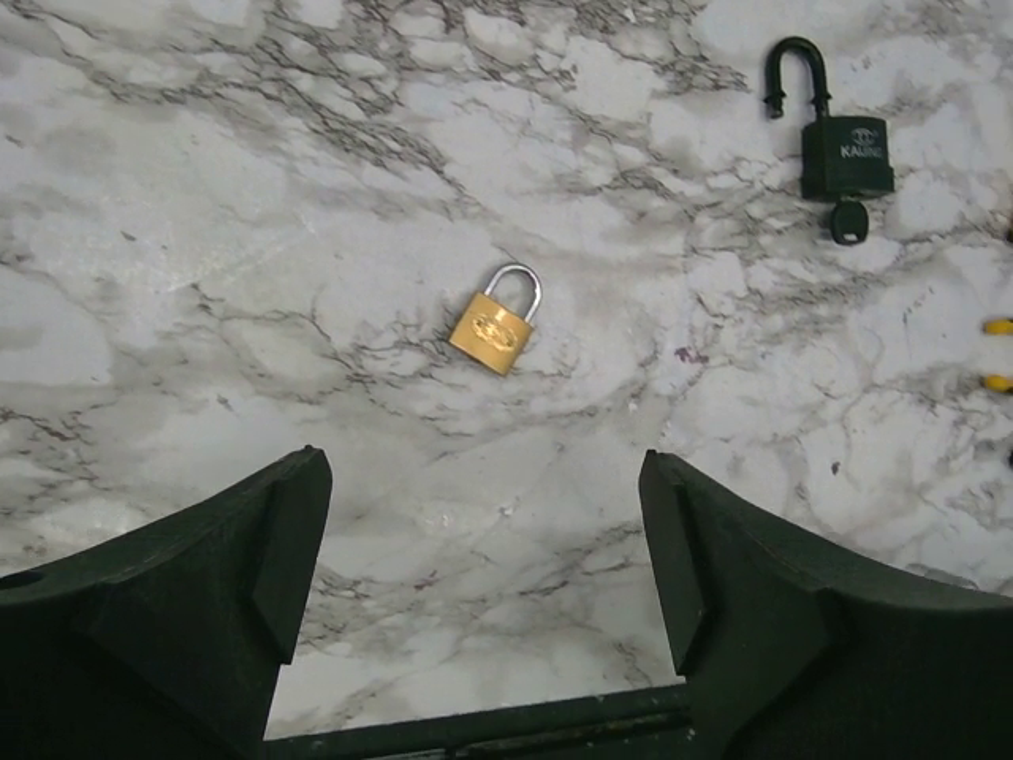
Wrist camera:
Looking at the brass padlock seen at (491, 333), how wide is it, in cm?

The brass padlock seen at (491, 333): about 3.5 centimeters.

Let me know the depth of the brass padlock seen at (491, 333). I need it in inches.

12.6 inches or so.

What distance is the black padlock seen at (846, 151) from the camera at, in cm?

The black padlock seen at (846, 151) sits about 38.2 centimeters away.

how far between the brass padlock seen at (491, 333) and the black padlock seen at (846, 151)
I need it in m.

About 0.256 meters.

